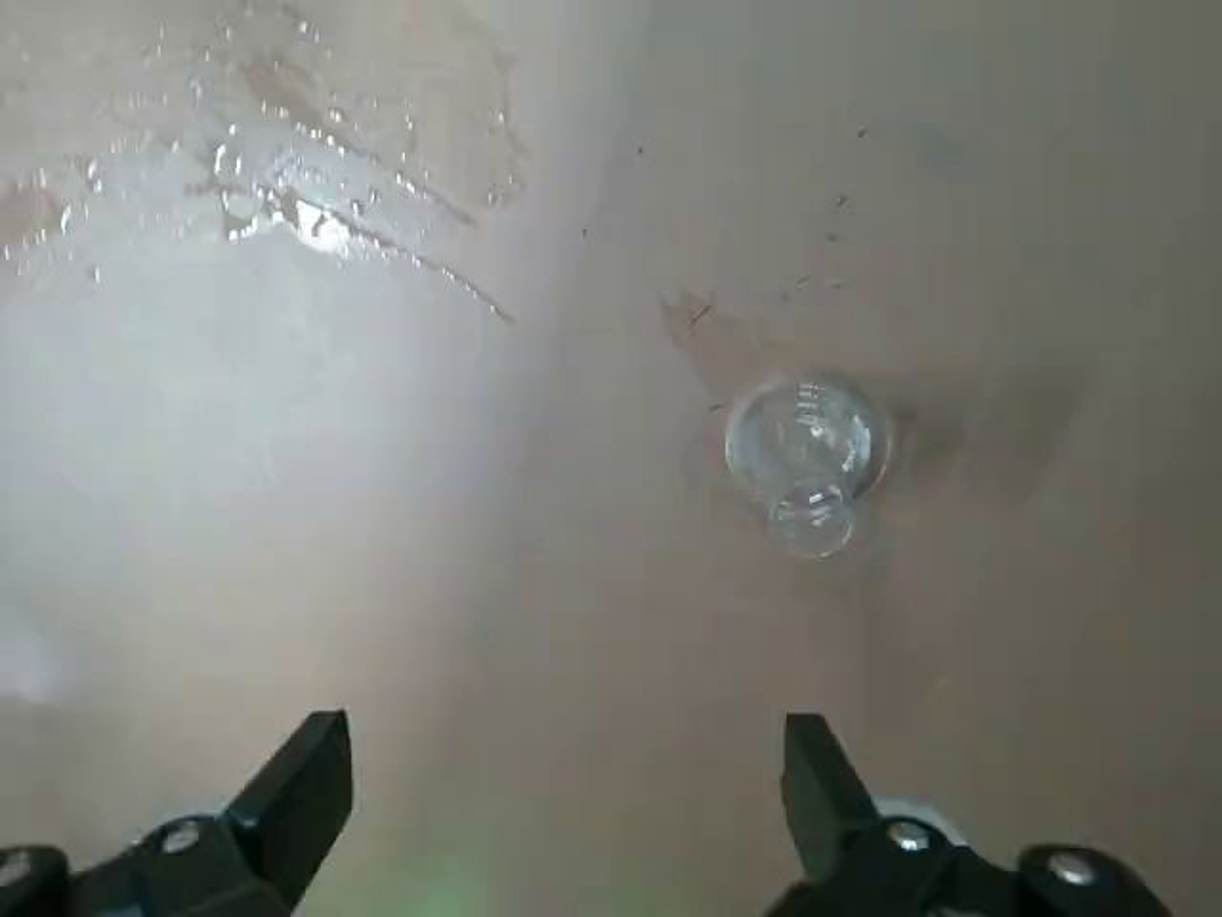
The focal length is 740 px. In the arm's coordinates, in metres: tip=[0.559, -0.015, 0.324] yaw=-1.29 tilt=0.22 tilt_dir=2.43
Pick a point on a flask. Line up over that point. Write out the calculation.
Flask: pixel (804, 455)
Spot straight below the gripper: (695, 432)
Error right in the image: about 0.066 m
Error up in the image: about -0.012 m
Image right, in the arm's axes = (cos(yaw), sin(yaw)) = (cos(-1.29), sin(-1.29)) = (0.277, -0.961)
Image up, in the arm's axes = (-sin(yaw), cos(yaw)) = (0.961, 0.277)
Move = error right * image right + error up * image up = 0.066 * (0.277, -0.961) + (-0.012) * (0.961, 0.277) = (0.007, -0.067) m
New position = tip + move = (0.559, -0.015) + (0.007, -0.067) = (0.566, -0.082) m
Distance to move = sqrt(0.007^2 + (-0.067)^2) = 0.067 m
Lined up already (within 0.02 m)? 0.067 >= 0.02, so no
